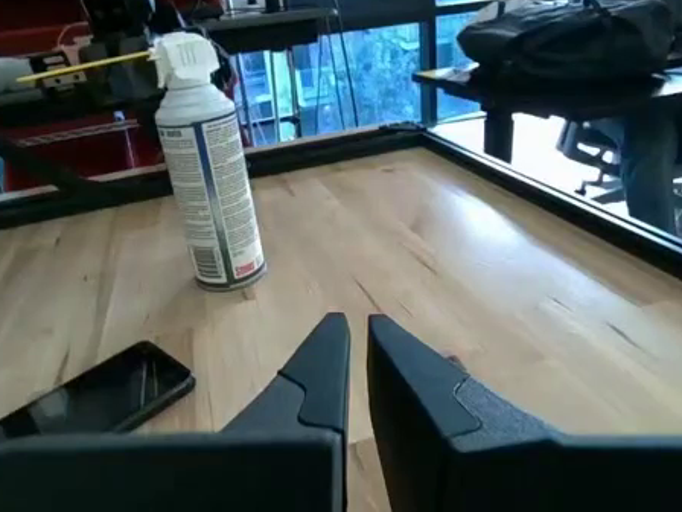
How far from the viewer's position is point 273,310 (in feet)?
1.33

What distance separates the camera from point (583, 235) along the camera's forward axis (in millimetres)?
467

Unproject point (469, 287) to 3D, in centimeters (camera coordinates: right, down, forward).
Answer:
(10.5, 2.5, 40.7)

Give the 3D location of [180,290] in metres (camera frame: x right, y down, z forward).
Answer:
(-0.149, 0.032, 0.449)

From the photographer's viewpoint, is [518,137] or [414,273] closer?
[414,273]

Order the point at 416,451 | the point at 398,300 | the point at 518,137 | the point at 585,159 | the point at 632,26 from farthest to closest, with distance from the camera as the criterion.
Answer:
the point at 585,159 → the point at 518,137 → the point at 632,26 → the point at 398,300 → the point at 416,451

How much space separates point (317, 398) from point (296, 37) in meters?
1.18

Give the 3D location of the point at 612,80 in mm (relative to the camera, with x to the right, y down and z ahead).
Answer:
(616, -400, 1129)

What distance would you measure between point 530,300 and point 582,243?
11.5 cm

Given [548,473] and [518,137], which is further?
[518,137]

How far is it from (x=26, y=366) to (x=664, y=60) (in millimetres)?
1338

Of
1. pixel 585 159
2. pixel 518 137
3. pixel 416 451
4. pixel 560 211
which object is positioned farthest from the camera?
pixel 585 159

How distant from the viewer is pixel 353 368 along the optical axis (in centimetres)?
7.8

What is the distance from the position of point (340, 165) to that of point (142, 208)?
28.9cm

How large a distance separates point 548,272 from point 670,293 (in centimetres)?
8.5

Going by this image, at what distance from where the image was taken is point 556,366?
12.44 inches

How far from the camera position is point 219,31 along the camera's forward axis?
3.587ft

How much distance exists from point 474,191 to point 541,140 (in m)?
1.94

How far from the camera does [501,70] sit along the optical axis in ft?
4.08

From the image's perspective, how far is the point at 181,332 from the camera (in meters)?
0.39

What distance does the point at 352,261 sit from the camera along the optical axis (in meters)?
0.47

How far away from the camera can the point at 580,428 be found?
10.71 inches
